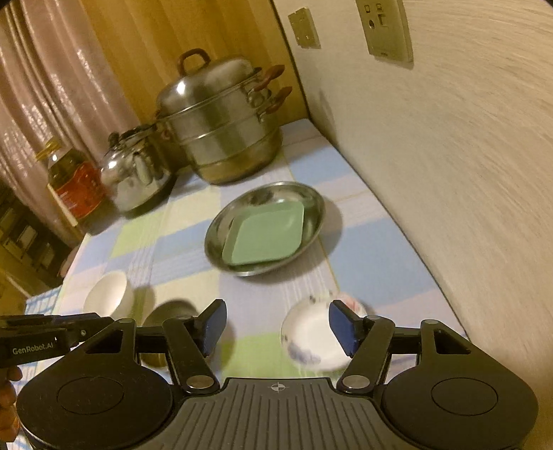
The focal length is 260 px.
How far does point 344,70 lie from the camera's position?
1.222 feet

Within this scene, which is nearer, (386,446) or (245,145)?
(386,446)

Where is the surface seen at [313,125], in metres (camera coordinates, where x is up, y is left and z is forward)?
(0.289, -0.107, 0.732)

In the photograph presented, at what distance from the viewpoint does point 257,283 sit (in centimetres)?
38.5

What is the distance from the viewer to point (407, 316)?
27.0 cm

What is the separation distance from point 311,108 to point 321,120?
8.8cm

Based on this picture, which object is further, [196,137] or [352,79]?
[196,137]

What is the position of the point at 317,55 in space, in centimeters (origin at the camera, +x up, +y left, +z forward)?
(34.8, -8.4, 46.1)

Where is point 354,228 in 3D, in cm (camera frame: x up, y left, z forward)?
(-0.5, -11.9, 39.8)

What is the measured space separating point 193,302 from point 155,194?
16.16 inches

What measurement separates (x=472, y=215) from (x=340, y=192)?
0.29 m

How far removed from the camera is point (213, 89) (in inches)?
18.90

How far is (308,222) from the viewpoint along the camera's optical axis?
0.42 meters

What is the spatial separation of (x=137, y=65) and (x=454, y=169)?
31.67 inches

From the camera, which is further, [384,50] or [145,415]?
[384,50]

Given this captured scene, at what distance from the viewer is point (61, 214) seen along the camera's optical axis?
1.74 metres

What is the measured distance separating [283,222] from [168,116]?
35.6 centimetres

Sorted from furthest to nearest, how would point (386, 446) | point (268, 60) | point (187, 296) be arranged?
point (268, 60) → point (187, 296) → point (386, 446)

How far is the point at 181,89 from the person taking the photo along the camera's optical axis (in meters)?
0.49

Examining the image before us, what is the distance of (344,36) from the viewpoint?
0.991 ft

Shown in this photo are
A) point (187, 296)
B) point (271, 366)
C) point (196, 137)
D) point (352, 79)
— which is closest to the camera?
point (271, 366)

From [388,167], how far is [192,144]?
1.348 ft

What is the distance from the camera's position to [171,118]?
527mm
